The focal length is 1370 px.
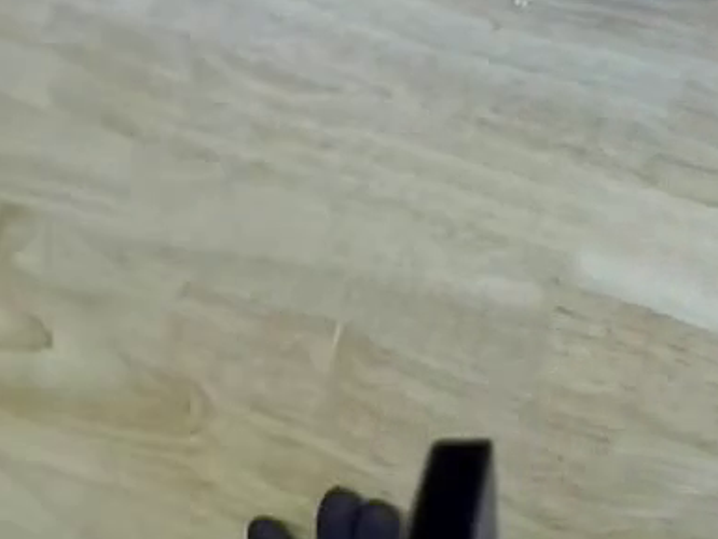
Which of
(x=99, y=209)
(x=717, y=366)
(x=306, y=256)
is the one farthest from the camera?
(x=99, y=209)

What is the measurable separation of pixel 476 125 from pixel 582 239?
0.071 meters

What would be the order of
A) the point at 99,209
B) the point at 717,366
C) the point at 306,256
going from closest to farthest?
the point at 717,366
the point at 306,256
the point at 99,209

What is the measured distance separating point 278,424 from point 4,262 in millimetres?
172

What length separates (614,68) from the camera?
1.908ft

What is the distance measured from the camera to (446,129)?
61.9 cm

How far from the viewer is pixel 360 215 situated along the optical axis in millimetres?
639

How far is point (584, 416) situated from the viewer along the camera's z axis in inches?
23.13

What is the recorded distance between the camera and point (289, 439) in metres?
0.655

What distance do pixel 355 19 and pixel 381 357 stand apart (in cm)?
15.4

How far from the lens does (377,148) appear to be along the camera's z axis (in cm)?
63.4

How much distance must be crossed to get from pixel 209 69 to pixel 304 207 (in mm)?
82

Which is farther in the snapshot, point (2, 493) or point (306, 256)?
point (2, 493)

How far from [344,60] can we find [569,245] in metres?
0.138

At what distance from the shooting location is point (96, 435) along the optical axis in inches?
27.76

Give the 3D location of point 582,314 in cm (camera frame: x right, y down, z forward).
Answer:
(9.7, 1.9, 58.9)

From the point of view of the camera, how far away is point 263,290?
0.662 m

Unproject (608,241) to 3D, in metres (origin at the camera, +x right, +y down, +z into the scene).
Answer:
(0.107, -0.012, 0.583)

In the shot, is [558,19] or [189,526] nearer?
[558,19]

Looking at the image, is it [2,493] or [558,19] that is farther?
[2,493]

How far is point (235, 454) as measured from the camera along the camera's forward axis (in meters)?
0.669

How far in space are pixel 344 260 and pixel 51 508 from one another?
0.205m

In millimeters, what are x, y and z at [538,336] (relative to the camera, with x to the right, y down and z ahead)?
(79, 29, 598)
